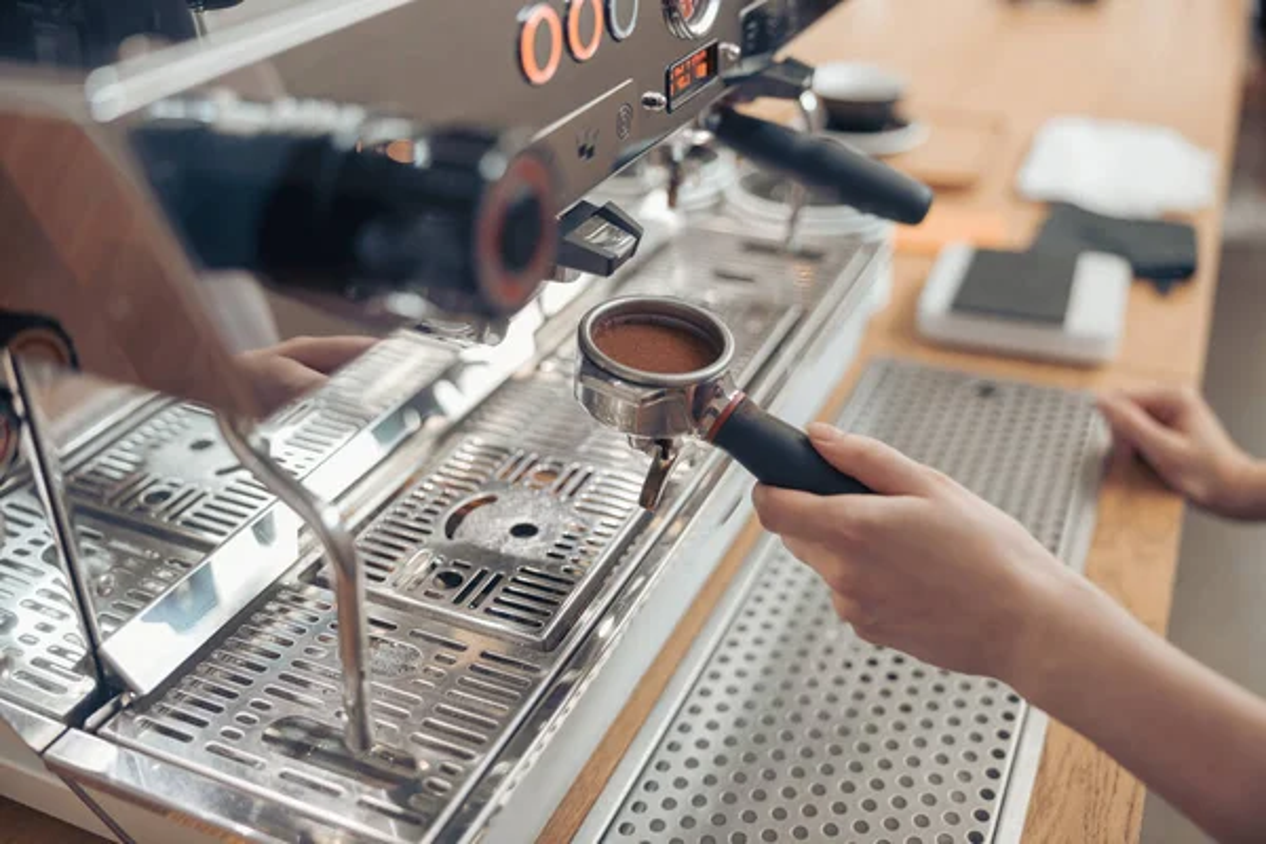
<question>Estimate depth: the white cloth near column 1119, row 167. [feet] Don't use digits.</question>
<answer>six feet</answer>
